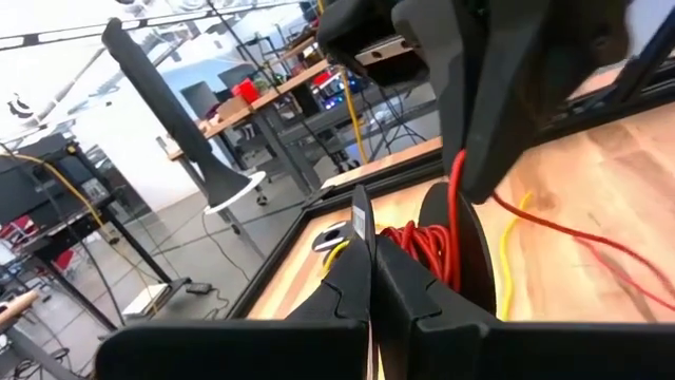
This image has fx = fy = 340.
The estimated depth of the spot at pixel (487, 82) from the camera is 0.1 meters.
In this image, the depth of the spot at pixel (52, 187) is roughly 2.1 meters.
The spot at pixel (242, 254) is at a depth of 2.8 meters.
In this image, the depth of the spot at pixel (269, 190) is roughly 4.1 meters.
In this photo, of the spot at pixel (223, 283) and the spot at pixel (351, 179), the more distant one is the spot at pixel (223, 283).
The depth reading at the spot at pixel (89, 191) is 2.2 meters.
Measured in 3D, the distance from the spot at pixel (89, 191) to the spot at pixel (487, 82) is 2.7 meters.
